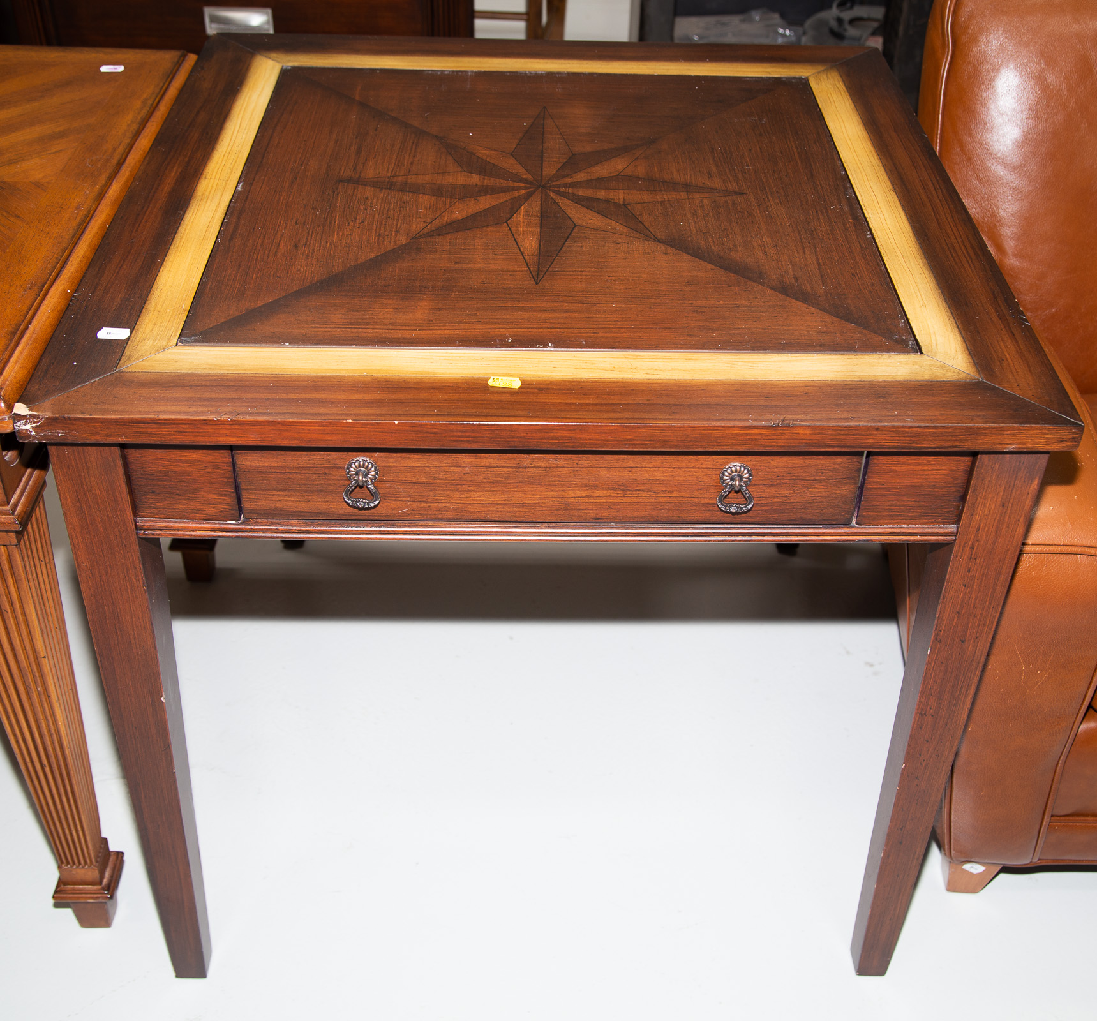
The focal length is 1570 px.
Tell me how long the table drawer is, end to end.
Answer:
Around 1.7ft long.
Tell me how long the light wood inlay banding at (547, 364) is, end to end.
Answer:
Around 2.2ft long.
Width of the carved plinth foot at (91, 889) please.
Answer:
About 0.2ft.
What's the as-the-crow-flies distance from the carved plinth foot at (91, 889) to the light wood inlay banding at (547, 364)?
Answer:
Best guess: 2.5ft.
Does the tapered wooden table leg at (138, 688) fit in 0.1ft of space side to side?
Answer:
no
